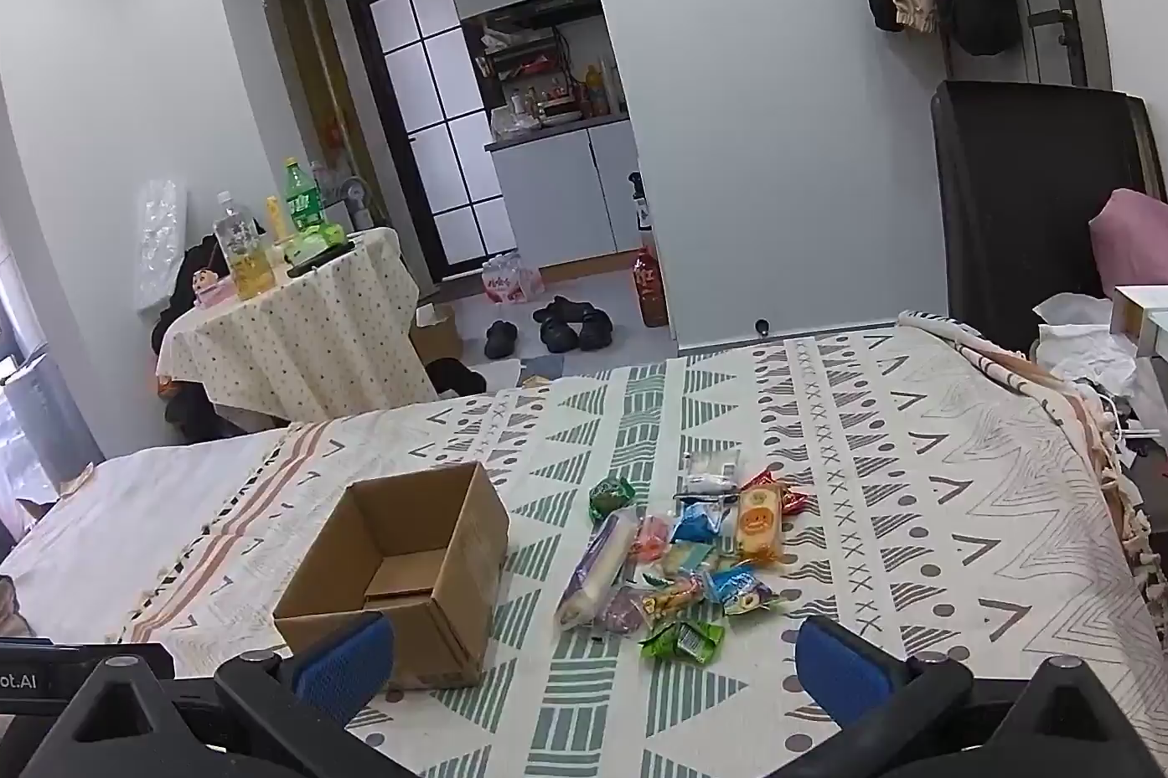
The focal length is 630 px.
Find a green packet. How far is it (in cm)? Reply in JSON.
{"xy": [680, 639], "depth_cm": 43.2}
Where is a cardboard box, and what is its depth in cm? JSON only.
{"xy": [415, 548], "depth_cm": 62.6}
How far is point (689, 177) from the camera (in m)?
1.591
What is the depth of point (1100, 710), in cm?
6.0
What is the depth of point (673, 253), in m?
1.732
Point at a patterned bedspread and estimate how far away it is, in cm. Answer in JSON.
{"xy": [954, 529], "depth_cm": 46.6}
